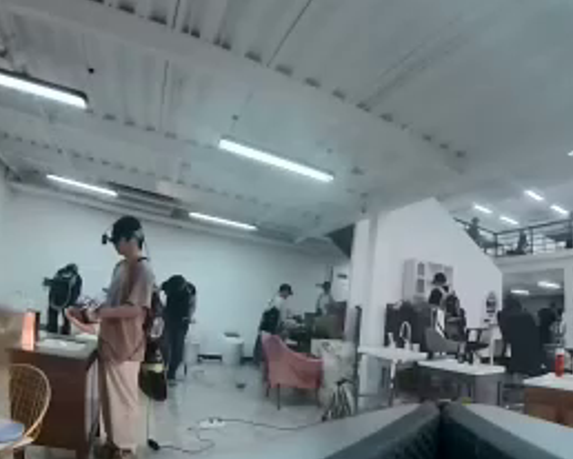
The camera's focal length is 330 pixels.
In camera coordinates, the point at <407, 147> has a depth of 3.02 m.
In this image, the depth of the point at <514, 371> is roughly 2.65 m.
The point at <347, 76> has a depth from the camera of 2.45 m.
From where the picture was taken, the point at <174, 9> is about 2.10 m away.
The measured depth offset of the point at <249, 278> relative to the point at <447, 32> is 4.77 m.
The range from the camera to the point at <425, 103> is 2.54 m.
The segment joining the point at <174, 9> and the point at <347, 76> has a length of 1.27 m.
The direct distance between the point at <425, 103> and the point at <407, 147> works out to 0.55 m.
